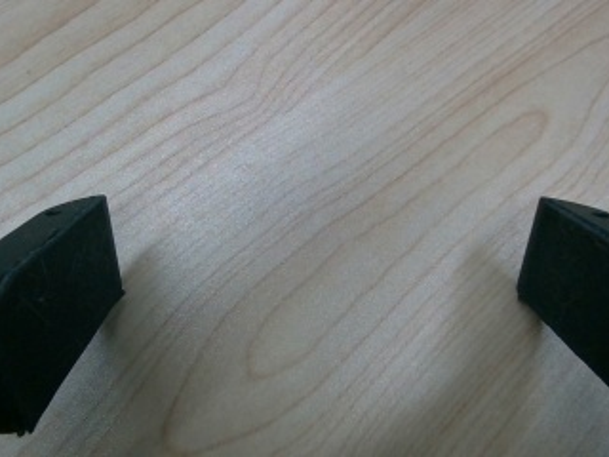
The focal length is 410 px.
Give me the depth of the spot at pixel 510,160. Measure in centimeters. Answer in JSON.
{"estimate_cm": 11.0}

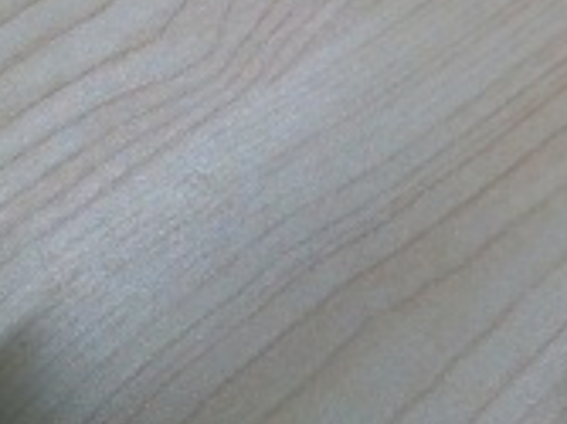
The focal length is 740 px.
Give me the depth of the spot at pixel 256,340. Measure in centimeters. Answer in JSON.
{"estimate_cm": 9.7}

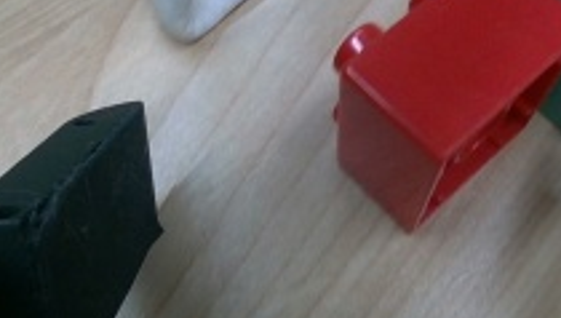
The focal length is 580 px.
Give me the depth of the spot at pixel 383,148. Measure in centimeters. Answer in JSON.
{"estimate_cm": 8.4}

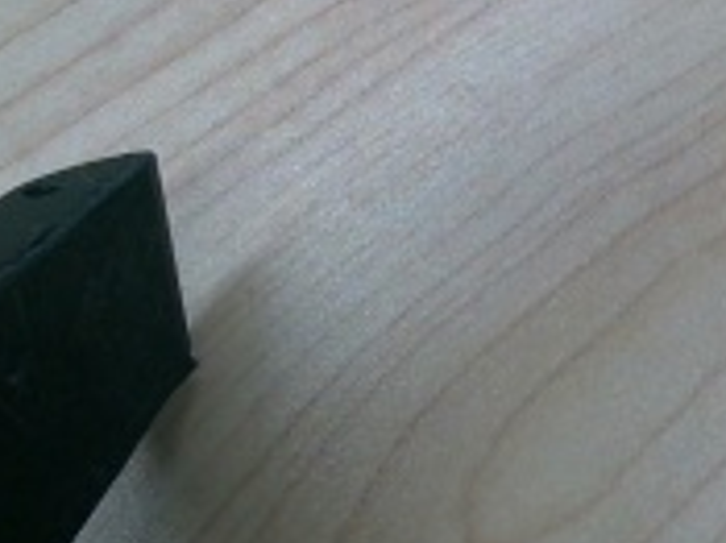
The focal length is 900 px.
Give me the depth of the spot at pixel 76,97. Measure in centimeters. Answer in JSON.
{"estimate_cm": 11.5}

